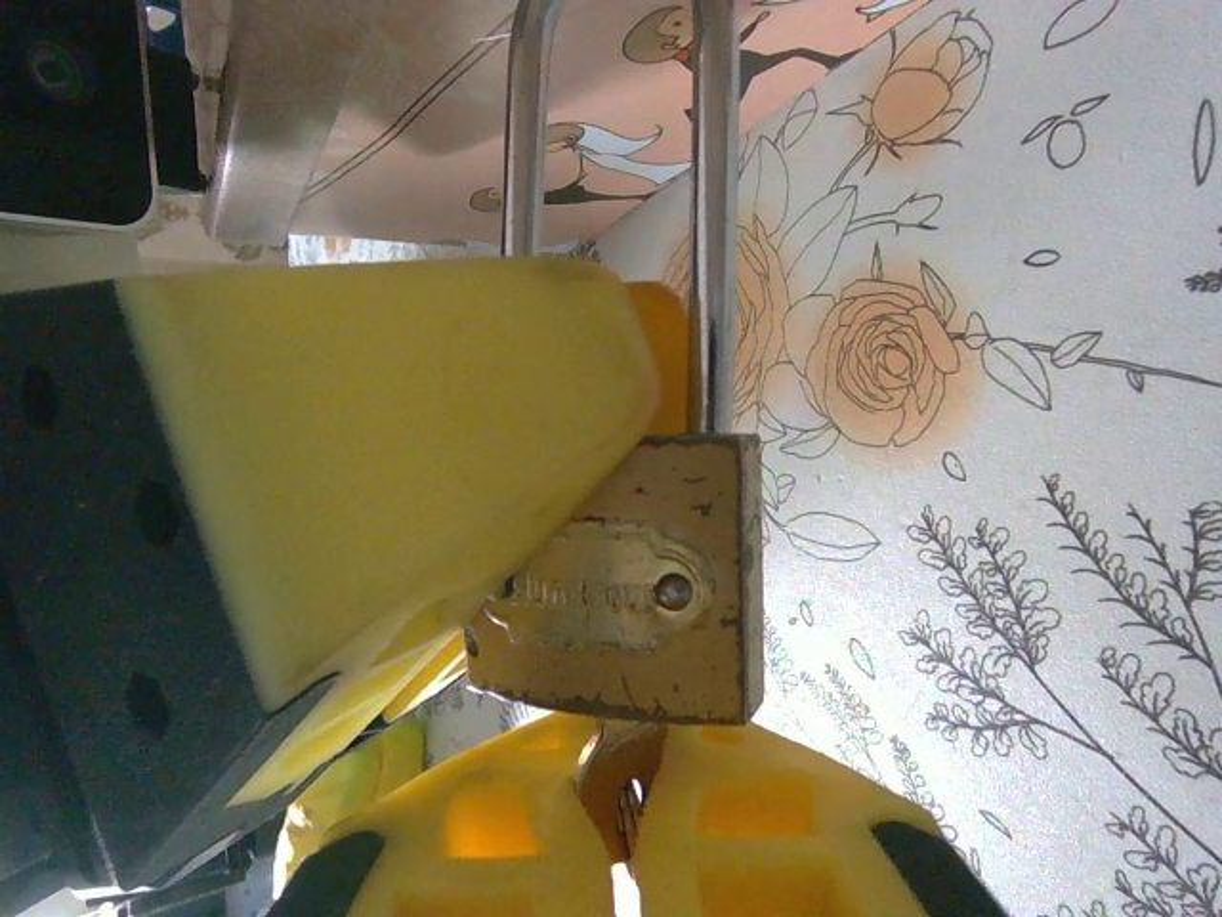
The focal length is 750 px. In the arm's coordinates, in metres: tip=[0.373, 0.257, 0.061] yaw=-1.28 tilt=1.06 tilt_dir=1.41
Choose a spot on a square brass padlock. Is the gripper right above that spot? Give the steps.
Square brass padlock: pixel (627, 574)
Going straight down, the gripper lands at: (877, 669)
Offset right in the image ~ 0.028 m (as if seen from straight overhead; perspective puts the point's pixel left of the landing spot)
Offset up in the image ~ 0.028 m
Image right, in the arm's axes = (cos(yaw), sin(yaw)) = (cos(-1.28), sin(-1.28)) = (0.287, -0.958)
Image up, in the arm's axes = (-sin(yaw), cos(yaw)) = (0.958, 0.287)
Move = offset right * image right + offset up * image up = 0.028 * (0.287, -0.958) + 0.028 * (0.958, 0.287) = (0.035, -0.019) m
Goal = tip + move = (0.373, 0.257) + (0.035, -0.019) = (0.408, 0.238) m
Length of the move = sqrt(0.035**2 + (-0.019)**2) = 0.040 m
Lined up (within 0.02 m)? 0.040 >= 0.02, so no
